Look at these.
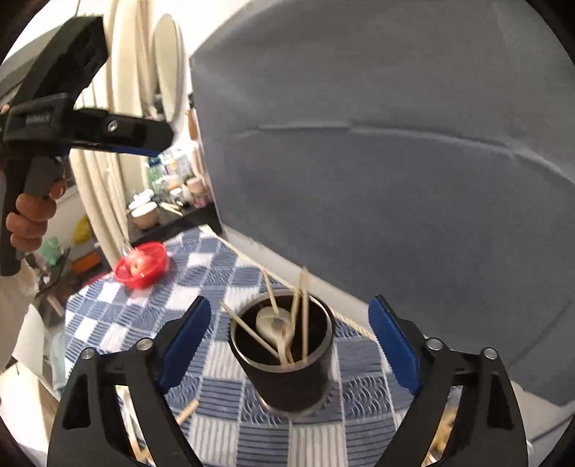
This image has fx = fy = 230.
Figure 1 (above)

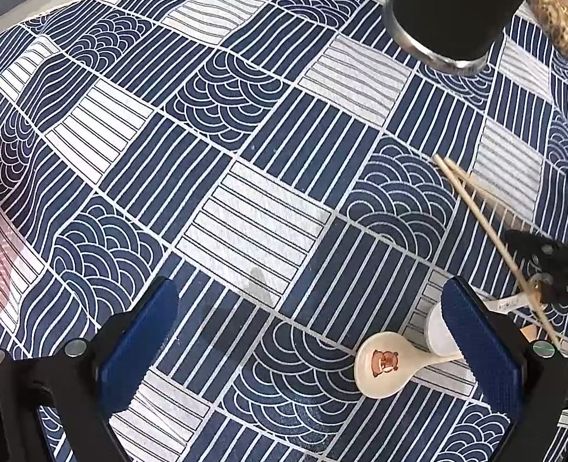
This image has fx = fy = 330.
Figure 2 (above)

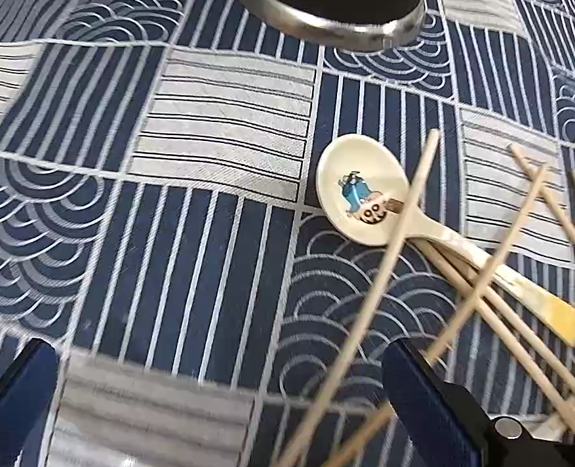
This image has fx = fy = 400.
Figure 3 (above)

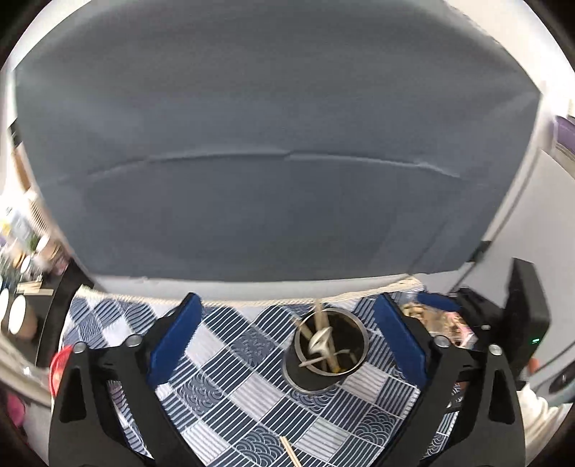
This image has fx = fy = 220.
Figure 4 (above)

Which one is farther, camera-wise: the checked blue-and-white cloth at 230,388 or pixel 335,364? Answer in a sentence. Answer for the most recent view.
My answer is the checked blue-and-white cloth at 230,388.
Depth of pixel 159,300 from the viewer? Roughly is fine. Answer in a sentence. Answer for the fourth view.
I'd estimate 44 centimetres.
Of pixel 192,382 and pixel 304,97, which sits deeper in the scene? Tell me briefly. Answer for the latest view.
Pixel 192,382, I'd say.
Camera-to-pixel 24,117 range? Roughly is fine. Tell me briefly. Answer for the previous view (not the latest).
16 centimetres or so.
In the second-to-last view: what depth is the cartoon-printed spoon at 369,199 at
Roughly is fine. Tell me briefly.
Close to 16 centimetres.
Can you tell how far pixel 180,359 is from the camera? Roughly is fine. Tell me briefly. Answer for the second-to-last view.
Maybe 14 centimetres.
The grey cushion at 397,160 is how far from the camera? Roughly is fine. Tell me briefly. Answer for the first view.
Roughly 24 centimetres from the viewpoint.
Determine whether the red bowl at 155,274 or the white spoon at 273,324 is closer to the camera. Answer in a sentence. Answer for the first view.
Pretty sure it's the white spoon.
